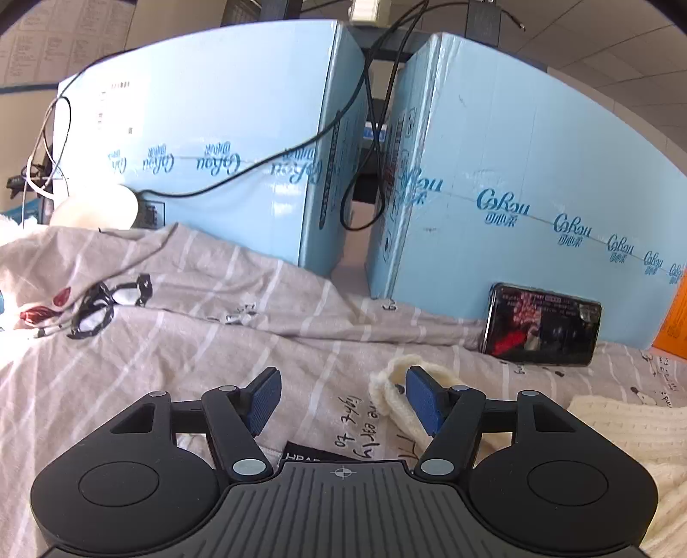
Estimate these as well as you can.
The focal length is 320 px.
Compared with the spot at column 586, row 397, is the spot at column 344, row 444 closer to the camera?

yes

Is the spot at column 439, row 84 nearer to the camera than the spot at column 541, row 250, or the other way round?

the spot at column 439, row 84

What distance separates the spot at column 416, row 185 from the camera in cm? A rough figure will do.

24 cm

